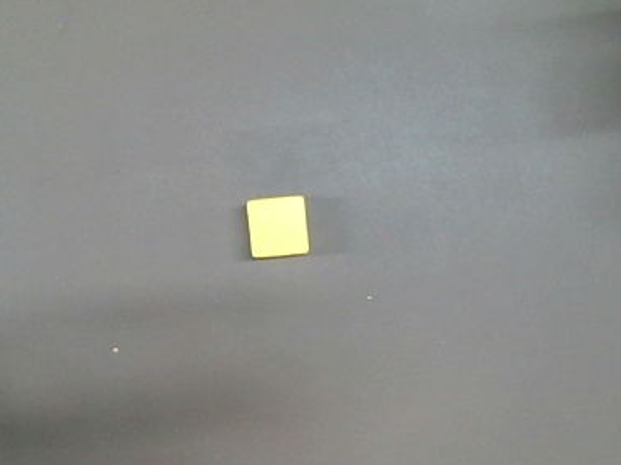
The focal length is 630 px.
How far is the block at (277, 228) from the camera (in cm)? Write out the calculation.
True span ≈ 5.0 cm
Edge pixels: (275, 197), (280, 255)
Span in the image = √((280 - 275)² + (255 - 197)²) = 58 px
Depth = focal length × true span / span in the image = 630 × 5.0 / 58 = 54.3 cm
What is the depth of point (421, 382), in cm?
59.6
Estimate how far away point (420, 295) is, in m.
0.585
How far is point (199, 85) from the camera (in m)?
0.565
